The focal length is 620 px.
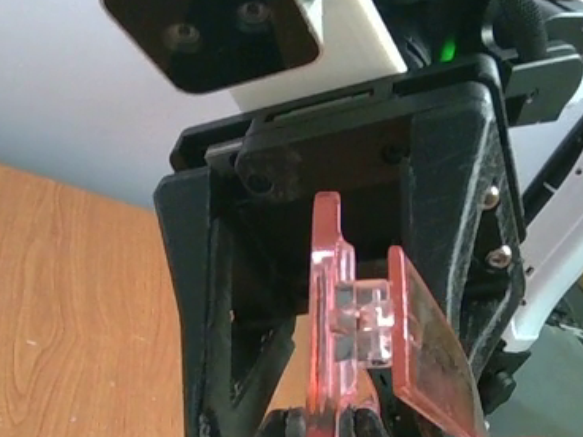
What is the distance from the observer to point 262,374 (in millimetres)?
173

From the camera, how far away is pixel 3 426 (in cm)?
41.2

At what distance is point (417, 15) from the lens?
225 mm

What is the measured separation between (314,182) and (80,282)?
0.442 metres

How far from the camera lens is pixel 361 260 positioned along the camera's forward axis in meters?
0.192

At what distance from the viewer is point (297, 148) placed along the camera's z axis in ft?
0.553

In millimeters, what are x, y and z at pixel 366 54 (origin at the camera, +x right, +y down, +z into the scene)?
(21, -46, 172)

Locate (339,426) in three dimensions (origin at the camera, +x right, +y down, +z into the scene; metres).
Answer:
(0.007, 0.028, 0.083)

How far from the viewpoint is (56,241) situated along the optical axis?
0.596 m

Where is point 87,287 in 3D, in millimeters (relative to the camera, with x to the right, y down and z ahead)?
(-183, 62, 564)

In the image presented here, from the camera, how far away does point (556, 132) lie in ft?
2.621

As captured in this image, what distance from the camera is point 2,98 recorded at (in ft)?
2.183

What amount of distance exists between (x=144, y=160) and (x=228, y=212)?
1.920ft

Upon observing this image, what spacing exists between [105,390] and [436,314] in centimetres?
41.7

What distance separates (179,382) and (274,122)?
39.3cm

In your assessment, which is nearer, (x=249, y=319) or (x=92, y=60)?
(x=249, y=319)

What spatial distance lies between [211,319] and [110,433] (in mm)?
345

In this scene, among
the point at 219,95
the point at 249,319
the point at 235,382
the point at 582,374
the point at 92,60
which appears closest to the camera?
the point at 235,382

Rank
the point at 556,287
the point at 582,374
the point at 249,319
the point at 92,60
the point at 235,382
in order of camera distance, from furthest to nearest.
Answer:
the point at 582,374
the point at 92,60
the point at 556,287
the point at 249,319
the point at 235,382

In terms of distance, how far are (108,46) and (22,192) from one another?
17.6 cm

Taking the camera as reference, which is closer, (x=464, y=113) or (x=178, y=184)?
(x=464, y=113)

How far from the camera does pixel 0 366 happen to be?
45.0 cm

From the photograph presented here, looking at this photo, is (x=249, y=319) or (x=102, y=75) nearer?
(x=249, y=319)
